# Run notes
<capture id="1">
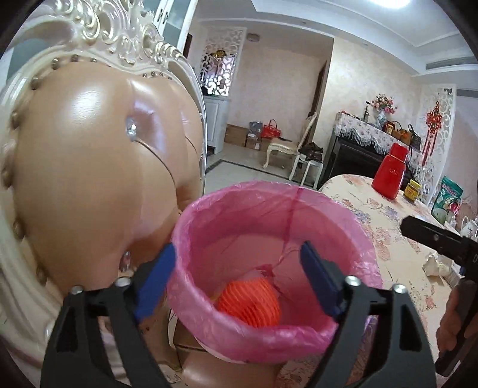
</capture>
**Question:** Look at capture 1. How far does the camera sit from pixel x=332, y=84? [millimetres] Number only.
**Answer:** 2123

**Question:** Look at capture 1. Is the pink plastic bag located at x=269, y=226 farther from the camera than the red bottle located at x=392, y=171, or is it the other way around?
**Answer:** red bottle

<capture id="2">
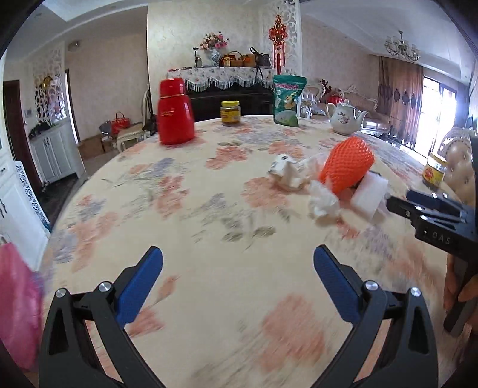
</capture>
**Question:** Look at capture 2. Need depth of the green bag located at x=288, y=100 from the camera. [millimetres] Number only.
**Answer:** 721

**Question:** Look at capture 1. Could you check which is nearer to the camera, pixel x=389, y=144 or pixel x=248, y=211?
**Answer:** pixel x=248, y=211

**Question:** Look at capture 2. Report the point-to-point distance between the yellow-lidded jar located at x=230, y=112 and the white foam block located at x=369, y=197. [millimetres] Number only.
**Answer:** 656

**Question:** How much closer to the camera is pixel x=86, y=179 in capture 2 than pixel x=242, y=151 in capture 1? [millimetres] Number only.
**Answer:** 1548

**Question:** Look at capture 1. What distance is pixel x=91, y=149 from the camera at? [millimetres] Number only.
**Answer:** 98

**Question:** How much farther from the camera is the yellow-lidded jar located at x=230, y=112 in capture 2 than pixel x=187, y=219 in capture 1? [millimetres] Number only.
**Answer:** 547

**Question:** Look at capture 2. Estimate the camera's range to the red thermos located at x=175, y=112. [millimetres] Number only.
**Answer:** 550

